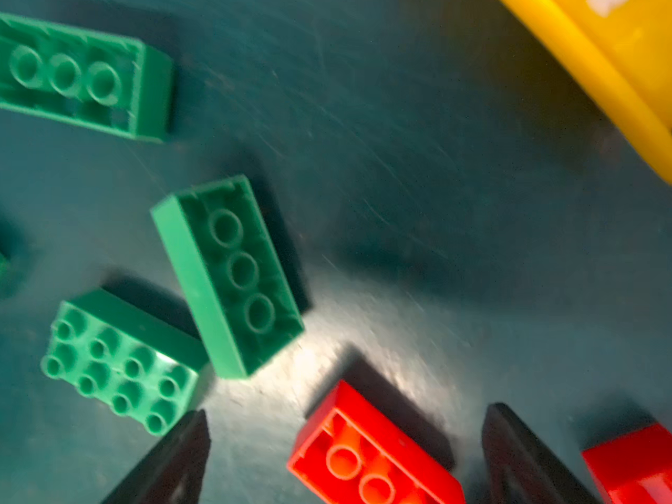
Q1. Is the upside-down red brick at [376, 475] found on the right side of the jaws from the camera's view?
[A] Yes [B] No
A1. A

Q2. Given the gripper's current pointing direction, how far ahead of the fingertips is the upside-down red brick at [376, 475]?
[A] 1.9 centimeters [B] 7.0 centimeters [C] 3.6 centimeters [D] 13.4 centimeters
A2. A

